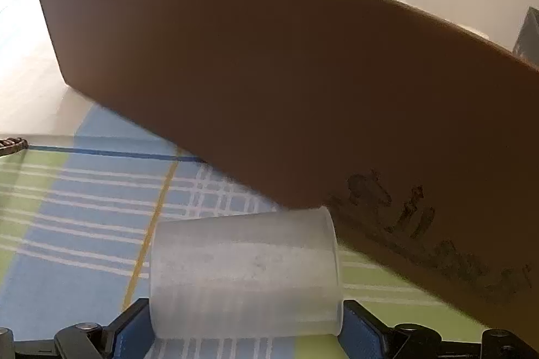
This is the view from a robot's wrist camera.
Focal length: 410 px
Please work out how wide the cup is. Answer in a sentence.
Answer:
The cup is approximately 4.0 cm in width.
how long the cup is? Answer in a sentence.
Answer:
Physically, the cup is about 5.9 cm in length.
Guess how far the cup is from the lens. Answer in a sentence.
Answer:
Seen from the camera, the cup lies at a depth of 12.3 cm.
